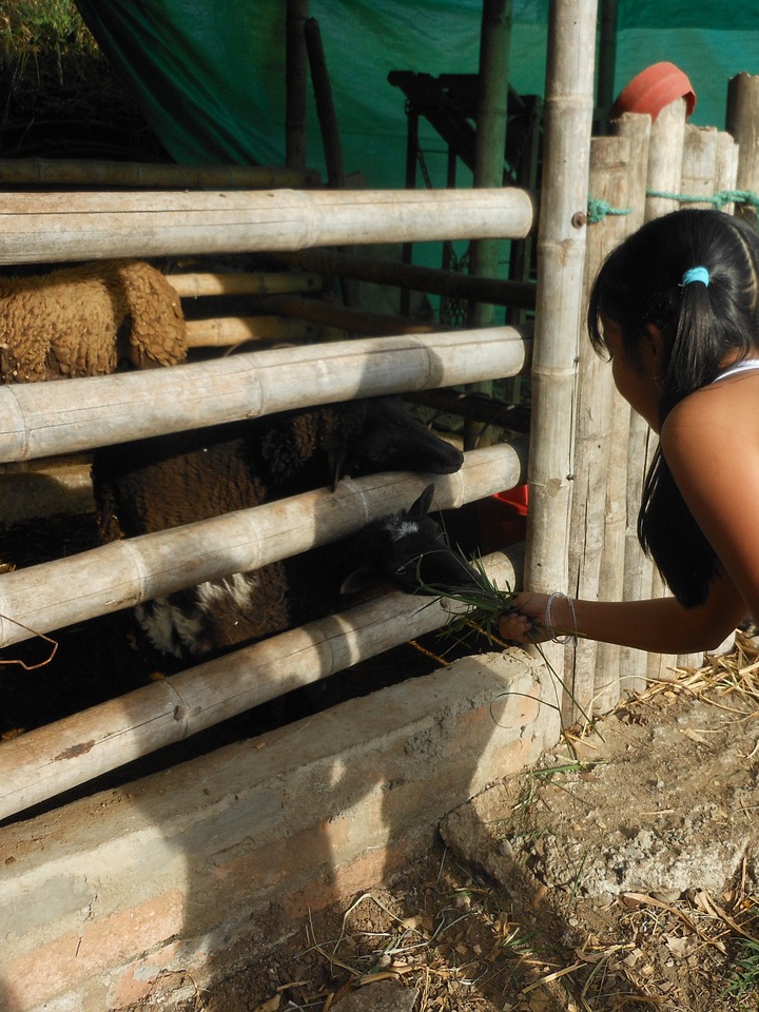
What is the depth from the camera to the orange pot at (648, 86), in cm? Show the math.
Edges: (612, 107), (696, 99)
Real span parallel to the image plane ~ 27.7 cm
Span in pixels = sqrt((696 - 612)**2 + (107 - 99)**2) = 84 px
Focal length ~ 1000 px
Distance = focal length * real span / span in pixels = 1000 * 27.7 / 84 = 329.8 cm
